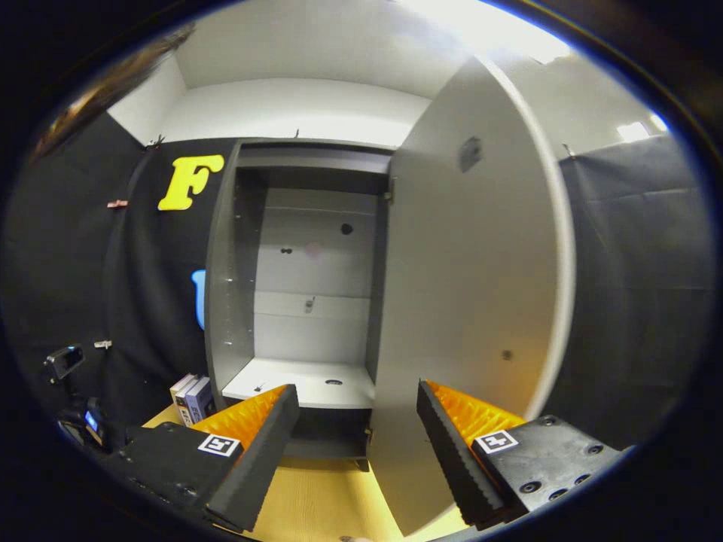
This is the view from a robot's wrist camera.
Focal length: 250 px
[request] Which of these is closer to the viewer: the surface at (329, 235) or the surface at (231, 225)?
(a) the surface at (231, 225) (b) the surface at (329, 235)
[reply] a
[request] Judging from the image, how far is the surface at (429, 167) from the surface at (329, 235)?
(a) 0.509 m (b) 1.064 m (c) 2.226 m (d) 4.653 m
[reply] a
[request] the surface at (402, 381) vs the surface at (262, 422), which is further away
(a) the surface at (262, 422) (b) the surface at (402, 381)
[reply] b
[request] How far away from the viewer does the surface at (394, 105) sit?
(a) 0.695 m (b) 1.210 m
[reply] b
